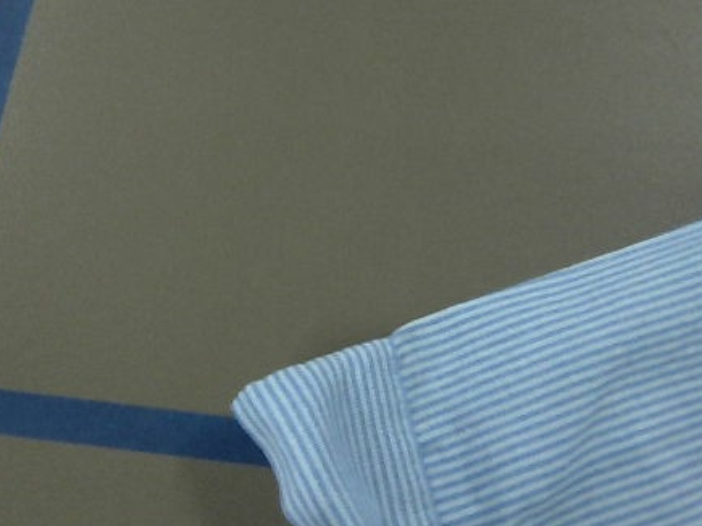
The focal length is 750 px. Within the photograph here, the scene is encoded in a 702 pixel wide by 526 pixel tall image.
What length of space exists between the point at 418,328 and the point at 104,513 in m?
0.082

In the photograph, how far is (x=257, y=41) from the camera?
0.662 ft

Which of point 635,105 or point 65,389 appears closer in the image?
point 65,389

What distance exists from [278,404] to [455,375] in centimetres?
4.2

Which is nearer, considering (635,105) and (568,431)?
(568,431)

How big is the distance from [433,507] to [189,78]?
123 millimetres

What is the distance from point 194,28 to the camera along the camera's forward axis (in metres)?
0.202

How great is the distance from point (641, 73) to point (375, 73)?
0.073 m

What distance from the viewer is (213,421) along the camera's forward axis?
0.175 meters

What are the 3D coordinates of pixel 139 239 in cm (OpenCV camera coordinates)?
(-5.3, -0.6, 18.5)

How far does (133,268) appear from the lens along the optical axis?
0.183 metres

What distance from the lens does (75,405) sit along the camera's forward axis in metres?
0.173

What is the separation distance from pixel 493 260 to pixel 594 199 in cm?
3.2

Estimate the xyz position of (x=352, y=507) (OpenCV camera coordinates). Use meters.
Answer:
(0.000, 0.050, 0.157)

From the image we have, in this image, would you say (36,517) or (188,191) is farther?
(188,191)

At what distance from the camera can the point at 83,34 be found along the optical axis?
0.199 metres

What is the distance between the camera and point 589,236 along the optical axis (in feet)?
0.633

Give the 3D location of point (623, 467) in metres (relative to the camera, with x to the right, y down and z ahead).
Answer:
(0.061, 0.045, 0.172)

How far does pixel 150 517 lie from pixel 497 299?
0.094 m

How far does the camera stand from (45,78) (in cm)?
19.5

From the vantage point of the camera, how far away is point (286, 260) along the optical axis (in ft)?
0.611
